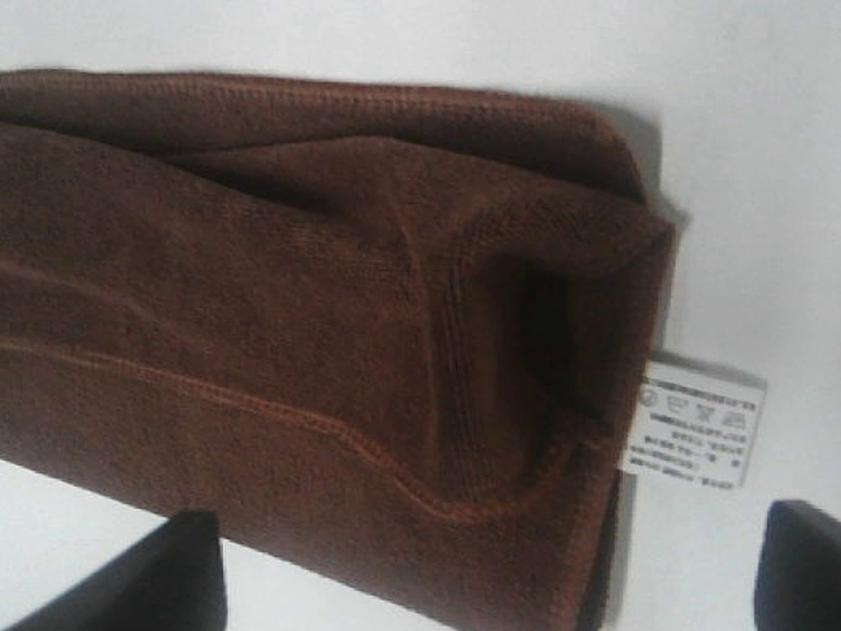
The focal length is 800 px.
Input: With respect to the gripper, is the tag at pixel 692,421 located on the left or on the right?
(1) right (2) left
Output: 1
Input: If the end effector travels 0.02 meters straight along where it's pointed, does it stop short of the tag at pixel 692,421?
(1) No (2) Yes
Output: 2
